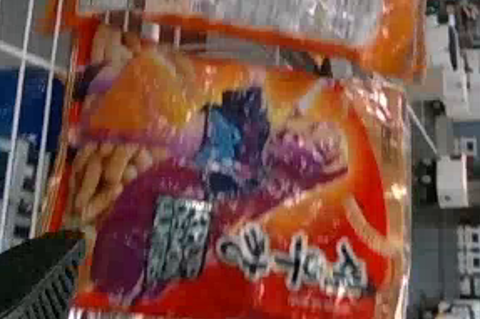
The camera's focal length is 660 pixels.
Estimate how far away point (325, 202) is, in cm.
37.8
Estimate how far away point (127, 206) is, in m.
0.341
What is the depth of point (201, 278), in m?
0.356
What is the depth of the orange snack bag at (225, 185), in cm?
37.9
